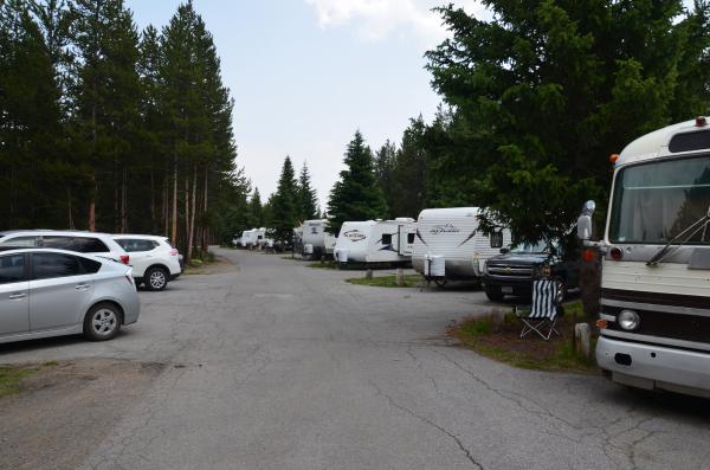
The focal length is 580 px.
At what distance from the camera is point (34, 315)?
8.99 meters

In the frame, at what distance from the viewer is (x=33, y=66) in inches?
978

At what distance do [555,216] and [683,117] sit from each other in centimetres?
289

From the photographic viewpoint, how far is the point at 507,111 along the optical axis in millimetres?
9688

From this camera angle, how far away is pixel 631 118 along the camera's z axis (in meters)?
9.26

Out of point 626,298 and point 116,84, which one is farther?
point 116,84

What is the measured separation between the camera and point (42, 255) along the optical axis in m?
9.36

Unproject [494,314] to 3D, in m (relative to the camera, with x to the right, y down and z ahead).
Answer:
(2.67, 1.52, 11.16)

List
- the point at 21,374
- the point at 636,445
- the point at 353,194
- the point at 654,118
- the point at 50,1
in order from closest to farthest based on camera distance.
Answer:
the point at 636,445 → the point at 21,374 → the point at 654,118 → the point at 50,1 → the point at 353,194

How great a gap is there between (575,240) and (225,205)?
50.1 metres

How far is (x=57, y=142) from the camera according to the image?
954 inches

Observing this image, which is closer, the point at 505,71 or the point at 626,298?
the point at 626,298

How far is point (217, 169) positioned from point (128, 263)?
31146 mm

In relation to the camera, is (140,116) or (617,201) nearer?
(617,201)

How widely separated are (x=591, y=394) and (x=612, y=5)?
657 centimetres

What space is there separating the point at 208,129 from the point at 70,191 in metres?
14.4

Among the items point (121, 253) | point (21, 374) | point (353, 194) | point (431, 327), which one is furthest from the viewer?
point (353, 194)

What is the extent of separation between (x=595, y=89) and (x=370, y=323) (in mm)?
6257

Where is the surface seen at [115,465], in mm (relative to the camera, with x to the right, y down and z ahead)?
(-1843, 1775, 4465)

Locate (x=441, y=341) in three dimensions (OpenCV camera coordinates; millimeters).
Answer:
(1543, 1889, 10297)

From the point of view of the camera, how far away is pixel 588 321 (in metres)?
11.2

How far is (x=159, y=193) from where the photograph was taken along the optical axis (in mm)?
41656

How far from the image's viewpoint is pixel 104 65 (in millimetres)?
26406
